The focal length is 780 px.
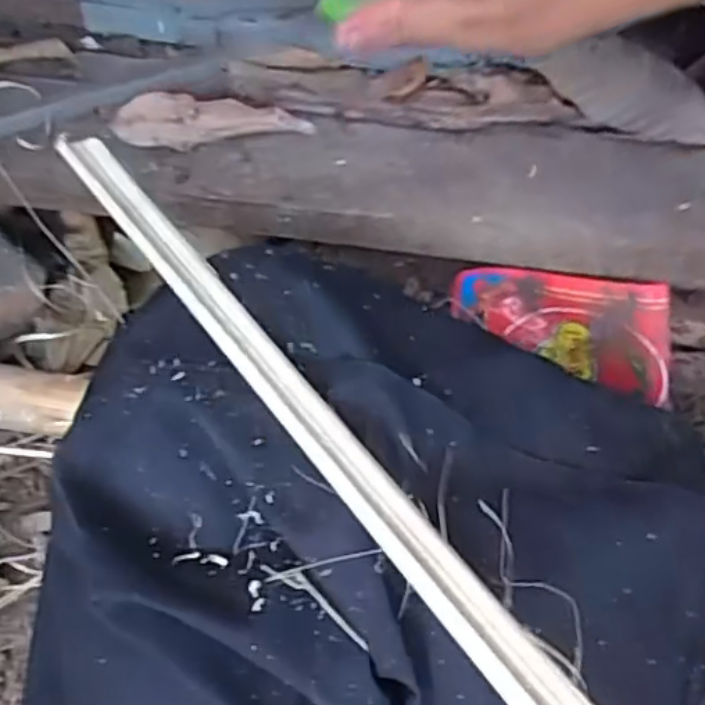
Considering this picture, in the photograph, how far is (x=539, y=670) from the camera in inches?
9.53

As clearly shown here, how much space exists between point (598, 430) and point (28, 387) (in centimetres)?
36.0

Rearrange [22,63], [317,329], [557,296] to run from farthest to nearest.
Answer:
1. [22,63]
2. [557,296]
3. [317,329]

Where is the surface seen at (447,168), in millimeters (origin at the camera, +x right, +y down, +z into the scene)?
(68, -133, 574)

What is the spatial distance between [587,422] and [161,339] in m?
0.195

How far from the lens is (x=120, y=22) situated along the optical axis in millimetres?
659

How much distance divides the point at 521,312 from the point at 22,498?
38.2 cm

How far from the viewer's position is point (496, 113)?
1.987 ft

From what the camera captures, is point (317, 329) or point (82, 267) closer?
point (317, 329)

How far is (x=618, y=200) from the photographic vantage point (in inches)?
22.40

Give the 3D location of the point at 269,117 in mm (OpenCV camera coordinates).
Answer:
(-62, -176, 586)

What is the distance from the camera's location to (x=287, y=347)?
0.330 m

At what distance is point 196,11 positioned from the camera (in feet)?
2.123

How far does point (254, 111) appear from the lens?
587 mm

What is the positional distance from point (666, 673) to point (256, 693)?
0.544 feet

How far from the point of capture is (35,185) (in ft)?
1.846

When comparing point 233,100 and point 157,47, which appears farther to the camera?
point 157,47

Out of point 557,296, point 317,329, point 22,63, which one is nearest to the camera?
point 317,329

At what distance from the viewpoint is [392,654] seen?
30.5 cm

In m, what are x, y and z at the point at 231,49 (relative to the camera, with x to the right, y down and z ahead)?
(-0.101, -0.252, 0.648)

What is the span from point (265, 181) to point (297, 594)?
0.340m

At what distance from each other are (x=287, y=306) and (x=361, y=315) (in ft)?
0.109

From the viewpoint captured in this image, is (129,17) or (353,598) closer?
(353,598)
